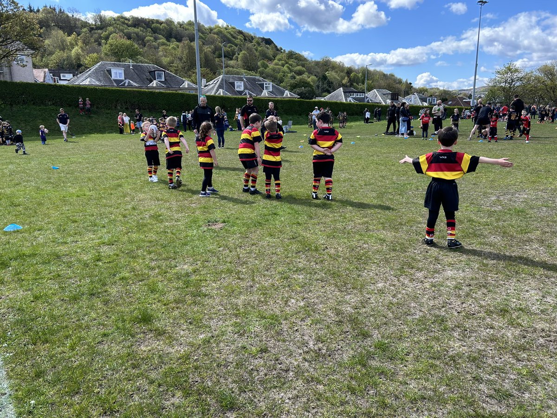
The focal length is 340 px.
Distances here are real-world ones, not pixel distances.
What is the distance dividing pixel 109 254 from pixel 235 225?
2.23 metres

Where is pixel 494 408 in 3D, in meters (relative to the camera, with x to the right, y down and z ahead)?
(1.59, 1.47, 2.54)

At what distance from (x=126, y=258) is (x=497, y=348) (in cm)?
479

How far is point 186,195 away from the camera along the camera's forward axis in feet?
29.1

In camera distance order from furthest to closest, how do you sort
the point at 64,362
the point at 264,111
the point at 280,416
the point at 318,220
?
1. the point at 264,111
2. the point at 318,220
3. the point at 64,362
4. the point at 280,416

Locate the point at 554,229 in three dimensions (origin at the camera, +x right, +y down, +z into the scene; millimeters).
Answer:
(4865, 356, 6074)

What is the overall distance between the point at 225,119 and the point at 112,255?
25.2 m

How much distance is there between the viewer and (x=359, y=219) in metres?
6.86

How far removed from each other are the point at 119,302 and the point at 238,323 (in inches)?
58.8

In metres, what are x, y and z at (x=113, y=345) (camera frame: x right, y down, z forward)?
(-1.58, 1.31, 3.29)

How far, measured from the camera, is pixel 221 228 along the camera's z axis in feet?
21.2

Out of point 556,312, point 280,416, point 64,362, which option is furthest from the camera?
point 556,312

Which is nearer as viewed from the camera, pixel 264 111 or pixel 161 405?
pixel 161 405

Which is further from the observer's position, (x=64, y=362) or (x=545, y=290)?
(x=545, y=290)

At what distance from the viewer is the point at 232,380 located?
2871 millimetres

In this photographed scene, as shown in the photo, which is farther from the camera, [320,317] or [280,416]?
[320,317]

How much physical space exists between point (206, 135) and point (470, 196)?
6.61 m

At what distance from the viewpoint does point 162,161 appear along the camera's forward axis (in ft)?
46.5

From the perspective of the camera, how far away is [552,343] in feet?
10.6

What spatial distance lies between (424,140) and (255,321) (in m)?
19.6

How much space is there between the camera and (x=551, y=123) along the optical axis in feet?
113

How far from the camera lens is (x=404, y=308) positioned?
3859 millimetres

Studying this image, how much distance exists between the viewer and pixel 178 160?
31.3 ft
